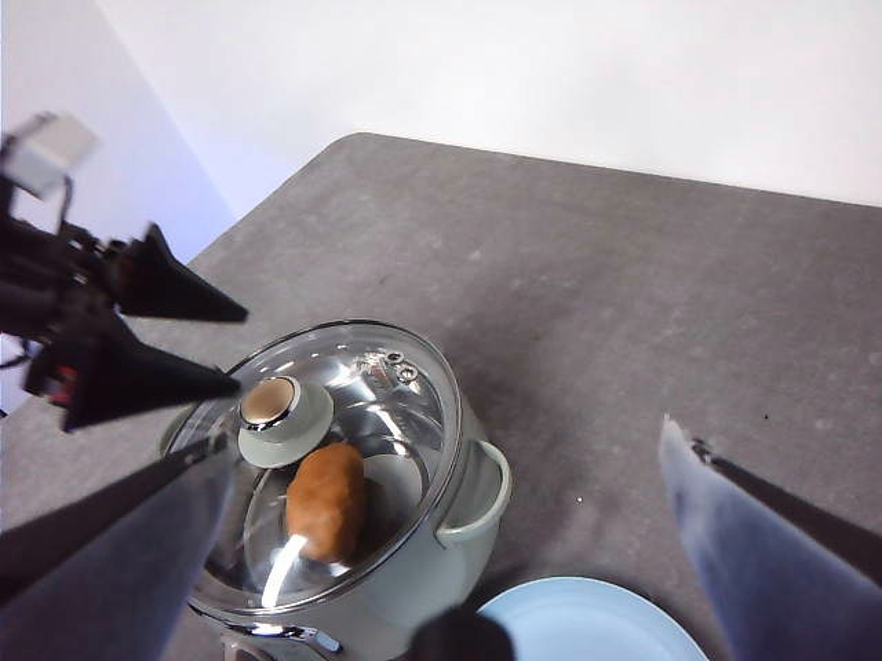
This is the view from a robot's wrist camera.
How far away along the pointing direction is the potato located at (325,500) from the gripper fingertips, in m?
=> 0.264 metres
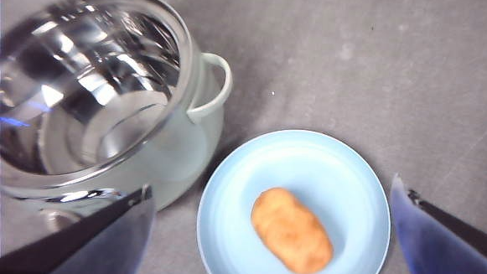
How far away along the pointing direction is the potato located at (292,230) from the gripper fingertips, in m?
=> 0.178 metres
